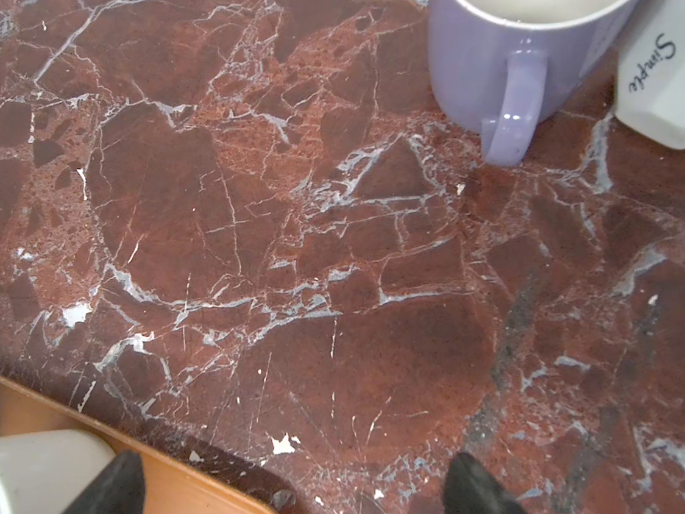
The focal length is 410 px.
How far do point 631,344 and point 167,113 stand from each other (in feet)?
1.00

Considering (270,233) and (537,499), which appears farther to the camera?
(270,233)

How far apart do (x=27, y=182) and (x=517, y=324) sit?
0.34 meters

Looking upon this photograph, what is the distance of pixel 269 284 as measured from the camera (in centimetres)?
24.4

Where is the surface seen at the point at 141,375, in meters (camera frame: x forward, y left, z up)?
(0.236, 0.122, -0.067)

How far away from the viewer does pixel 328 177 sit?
10.17 inches

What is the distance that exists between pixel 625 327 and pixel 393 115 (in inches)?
6.35

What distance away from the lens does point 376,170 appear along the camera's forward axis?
0.841ft

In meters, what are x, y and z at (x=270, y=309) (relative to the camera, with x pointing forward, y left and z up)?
(0.240, 0.044, -0.028)

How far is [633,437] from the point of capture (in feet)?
0.69

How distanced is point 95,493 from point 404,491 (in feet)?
0.55

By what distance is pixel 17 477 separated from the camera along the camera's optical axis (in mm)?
158

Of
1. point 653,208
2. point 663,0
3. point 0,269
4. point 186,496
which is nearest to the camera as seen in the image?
point 663,0

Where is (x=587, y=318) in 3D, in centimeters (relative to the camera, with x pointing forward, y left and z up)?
(22.4, -11.8, -2.8)

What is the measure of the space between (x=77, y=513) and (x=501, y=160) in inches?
7.60

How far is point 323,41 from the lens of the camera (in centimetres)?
28.6

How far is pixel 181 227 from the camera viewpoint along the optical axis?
0.852 ft

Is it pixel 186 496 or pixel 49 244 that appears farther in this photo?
pixel 49 244

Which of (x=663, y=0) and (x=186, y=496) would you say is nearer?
(x=663, y=0)

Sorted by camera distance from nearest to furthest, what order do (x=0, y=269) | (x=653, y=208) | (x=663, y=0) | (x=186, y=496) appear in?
1. (x=663, y=0)
2. (x=186, y=496)
3. (x=653, y=208)
4. (x=0, y=269)

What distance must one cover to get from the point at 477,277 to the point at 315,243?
91 millimetres

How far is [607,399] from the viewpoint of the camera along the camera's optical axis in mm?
214

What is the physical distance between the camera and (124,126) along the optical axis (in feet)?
0.94
